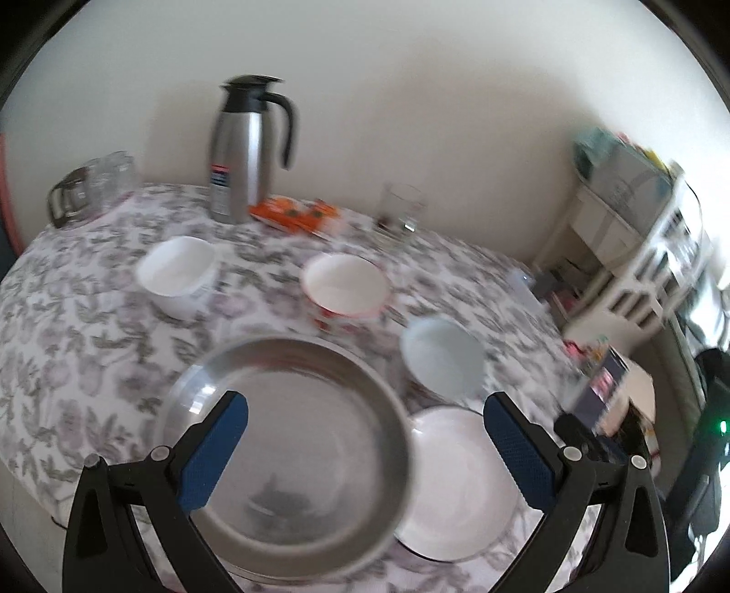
the spot at column 442, row 398-the orange snack packet closer to camera ... The spot at column 442, row 398
dist the spot at column 507, row 475 to the small white bowl at column 175, row 274 ... 53.0 centimeters
the white plate depth ... 27.3 centimeters
the red-patterned bowl observed depth ... 40.2 centimeters
the spot at column 555, row 367 observed depth ... 43.6 centimeters
distance from the spot at column 242, row 214 to the spot at column 347, row 284 ... 25.2 centimeters
